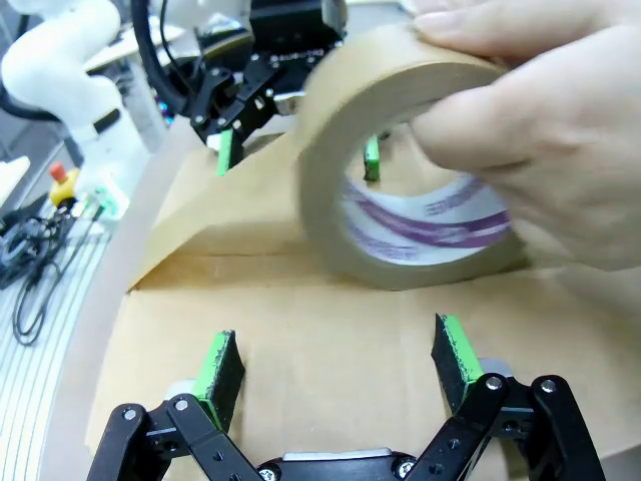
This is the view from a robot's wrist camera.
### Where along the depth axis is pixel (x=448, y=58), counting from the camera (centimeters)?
8.8

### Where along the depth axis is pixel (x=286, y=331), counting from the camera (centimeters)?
15.8

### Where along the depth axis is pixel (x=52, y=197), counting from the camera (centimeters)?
66.0

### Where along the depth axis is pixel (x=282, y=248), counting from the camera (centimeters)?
18.1

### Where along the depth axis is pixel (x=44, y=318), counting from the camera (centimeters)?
49.7

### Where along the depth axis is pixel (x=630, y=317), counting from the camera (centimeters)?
12.8

